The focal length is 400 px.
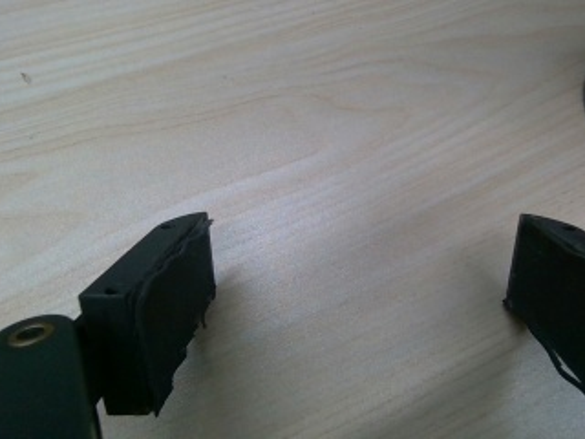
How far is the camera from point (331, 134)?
0.425 ft

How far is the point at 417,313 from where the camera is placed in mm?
100

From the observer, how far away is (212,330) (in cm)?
10.2

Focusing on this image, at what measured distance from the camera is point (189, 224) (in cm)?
8.5

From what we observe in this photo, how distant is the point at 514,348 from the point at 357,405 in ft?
0.136

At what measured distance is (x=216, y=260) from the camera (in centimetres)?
11.2

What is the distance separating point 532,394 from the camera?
0.088 m

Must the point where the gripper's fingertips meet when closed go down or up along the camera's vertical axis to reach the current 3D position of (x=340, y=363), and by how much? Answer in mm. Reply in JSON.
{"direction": "down", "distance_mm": 27}

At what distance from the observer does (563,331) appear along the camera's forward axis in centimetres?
7.0

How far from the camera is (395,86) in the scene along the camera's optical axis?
137 millimetres

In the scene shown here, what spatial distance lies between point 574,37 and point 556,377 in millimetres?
130

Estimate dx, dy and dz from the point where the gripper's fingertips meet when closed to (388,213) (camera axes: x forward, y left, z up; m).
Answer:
(0.002, -0.008, 0.009)

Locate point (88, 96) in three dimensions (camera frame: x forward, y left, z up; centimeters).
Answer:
(14.6, 7.1, 4.3)

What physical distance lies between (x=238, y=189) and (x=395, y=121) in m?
0.056

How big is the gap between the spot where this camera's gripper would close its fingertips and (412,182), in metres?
0.026

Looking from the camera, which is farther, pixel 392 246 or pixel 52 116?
pixel 52 116

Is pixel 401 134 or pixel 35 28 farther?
pixel 35 28

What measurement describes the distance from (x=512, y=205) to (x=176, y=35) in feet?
0.450

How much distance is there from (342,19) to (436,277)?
11.1 centimetres

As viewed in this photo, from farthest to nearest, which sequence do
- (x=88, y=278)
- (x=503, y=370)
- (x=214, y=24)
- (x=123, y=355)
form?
(x=214, y=24)
(x=88, y=278)
(x=503, y=370)
(x=123, y=355)

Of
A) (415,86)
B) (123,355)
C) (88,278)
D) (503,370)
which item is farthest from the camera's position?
(415,86)

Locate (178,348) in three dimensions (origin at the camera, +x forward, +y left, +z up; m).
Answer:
(0.073, 0.020, -0.023)

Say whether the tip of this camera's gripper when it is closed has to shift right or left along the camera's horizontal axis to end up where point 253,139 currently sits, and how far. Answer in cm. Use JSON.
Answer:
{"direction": "left", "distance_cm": 3.3}

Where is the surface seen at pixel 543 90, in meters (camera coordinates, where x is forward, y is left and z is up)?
(0.132, -0.089, 0.046)

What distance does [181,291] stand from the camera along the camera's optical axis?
75 mm

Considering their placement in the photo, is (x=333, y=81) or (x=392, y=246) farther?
(x=333, y=81)

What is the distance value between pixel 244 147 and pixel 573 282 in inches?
3.83
